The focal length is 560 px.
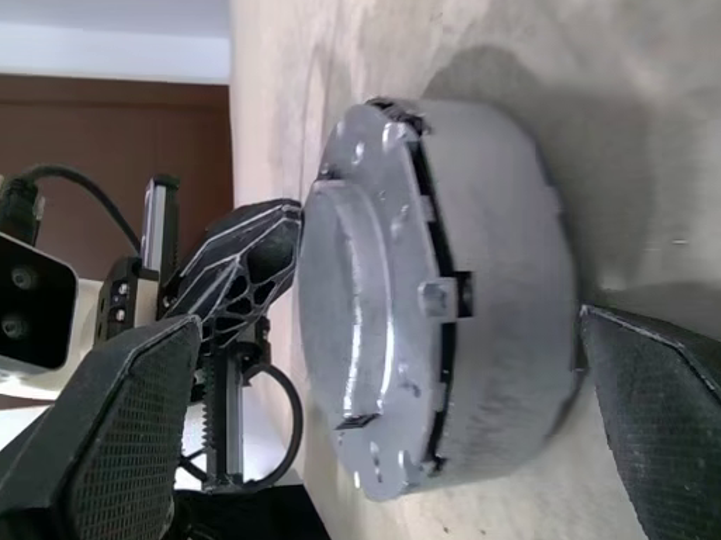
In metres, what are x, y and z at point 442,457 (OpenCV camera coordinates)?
(0.015, 0.034, 0.100)

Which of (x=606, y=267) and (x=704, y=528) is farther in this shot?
(x=606, y=267)

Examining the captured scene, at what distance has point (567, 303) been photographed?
9.6cm

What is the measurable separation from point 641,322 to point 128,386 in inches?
2.83

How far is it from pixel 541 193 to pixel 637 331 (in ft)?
0.101

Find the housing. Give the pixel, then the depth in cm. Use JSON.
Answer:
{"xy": [502, 291], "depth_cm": 9.3}

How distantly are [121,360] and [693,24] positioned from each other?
0.314 ft

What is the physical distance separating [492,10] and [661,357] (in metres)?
0.094

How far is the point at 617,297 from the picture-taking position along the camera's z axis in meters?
0.101

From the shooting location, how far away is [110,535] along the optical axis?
0.213 ft

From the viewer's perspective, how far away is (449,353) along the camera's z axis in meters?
0.094

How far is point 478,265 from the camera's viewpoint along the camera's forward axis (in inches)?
3.63

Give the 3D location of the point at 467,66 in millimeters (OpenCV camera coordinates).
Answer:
(28, -53, 147)

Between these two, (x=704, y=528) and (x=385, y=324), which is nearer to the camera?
(x=704, y=528)

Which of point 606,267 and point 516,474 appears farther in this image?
point 516,474

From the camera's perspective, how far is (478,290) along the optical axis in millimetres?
92

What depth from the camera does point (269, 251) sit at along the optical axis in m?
0.159

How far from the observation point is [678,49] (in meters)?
0.087
